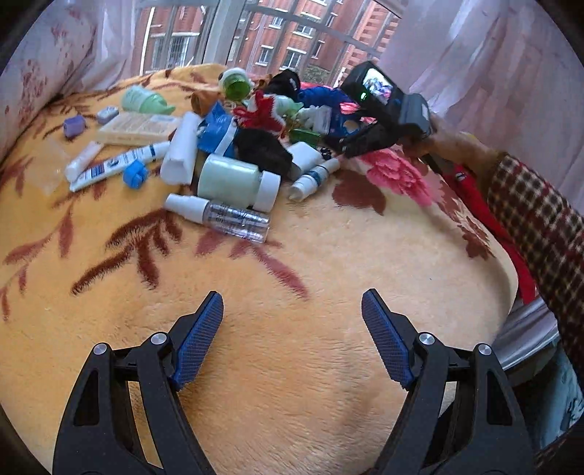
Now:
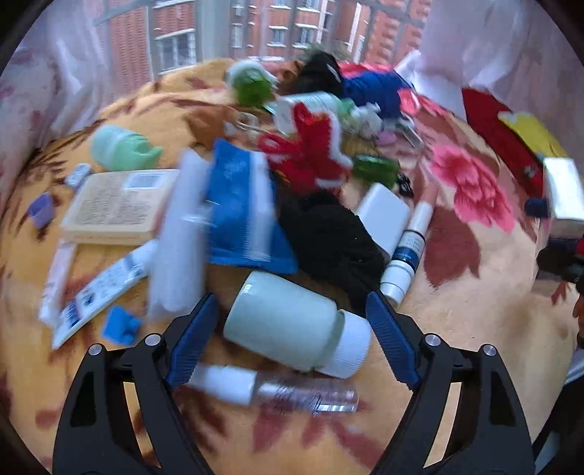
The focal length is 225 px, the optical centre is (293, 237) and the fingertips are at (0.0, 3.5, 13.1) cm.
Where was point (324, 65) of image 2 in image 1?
[287, 78]
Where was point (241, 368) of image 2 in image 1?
[201, 198]
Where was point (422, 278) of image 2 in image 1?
[328, 197]
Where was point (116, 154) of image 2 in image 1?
[144, 102]
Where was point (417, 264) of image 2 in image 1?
[321, 182]
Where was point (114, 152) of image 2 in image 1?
[142, 101]
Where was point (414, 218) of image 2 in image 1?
[325, 162]
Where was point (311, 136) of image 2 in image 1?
[262, 107]
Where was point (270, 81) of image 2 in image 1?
[250, 86]
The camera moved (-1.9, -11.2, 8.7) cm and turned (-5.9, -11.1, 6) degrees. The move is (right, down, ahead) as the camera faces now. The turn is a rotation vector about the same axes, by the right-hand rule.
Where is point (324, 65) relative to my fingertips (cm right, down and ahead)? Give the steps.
Same point in image 1: (287, 78)
Lens distortion: too large to triangulate
Depth ≈ 21.1 cm
Right of the camera ≈ 3.7 cm
Down from the camera ≈ -20.7 cm
Offset = (right, down, depth) - fingertips = (3.7, -20.7, 21.1) - (0.0, 3.5, 13.1) = (3.7, -24.2, 8.0) cm
Between the fingers? no
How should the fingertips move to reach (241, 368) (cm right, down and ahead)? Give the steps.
Same point in image 1: (201, 198)
Lens distortion: too large to triangulate
Depth ≈ 10.6 cm
Right of the camera ≈ -2.8 cm
Down from the camera ≈ 7.1 cm
Offset = (right, down, depth) - fingertips = (-2.8, 7.1, 10.6) - (0.0, 3.5, 13.1) = (-2.8, 3.6, -2.5) cm
Between the fingers? no
